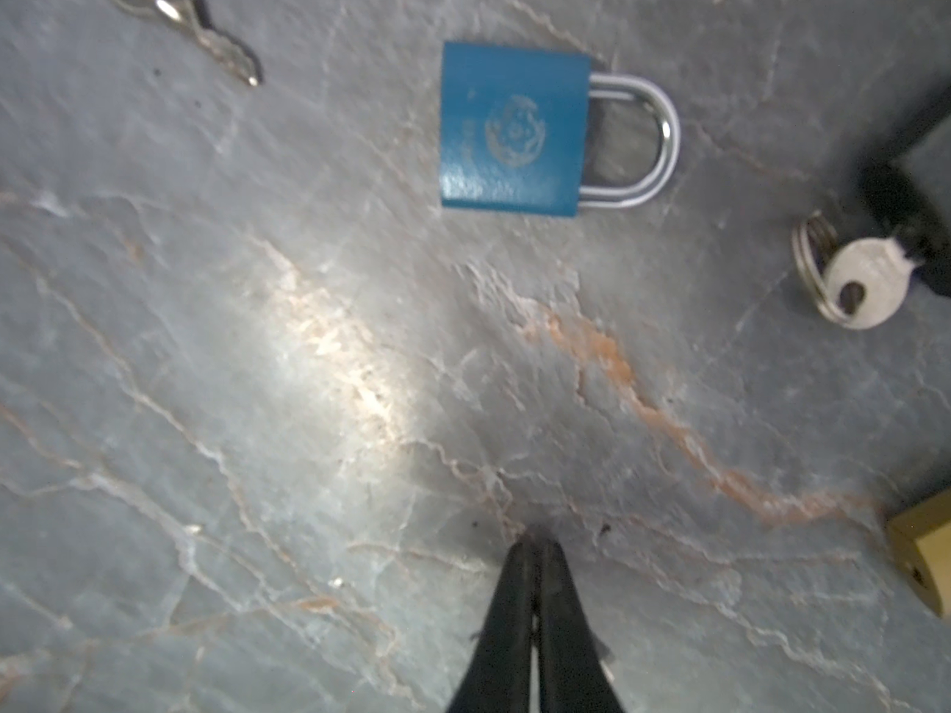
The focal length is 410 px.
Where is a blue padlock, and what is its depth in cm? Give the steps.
Pixel: (515, 96)
Endpoints: (440, 123), (680, 143)
Apparent size = sqrt((680 - 440)^2 + (143 - 123)^2) = 241 px
Actual size: about 4.2 cm
Distance from the camera = focal length * actual size / apparent size = 410 * 4.2 / 241 = 7.1 cm
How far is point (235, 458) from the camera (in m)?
0.091
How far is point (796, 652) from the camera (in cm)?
10.8
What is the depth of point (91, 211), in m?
0.079
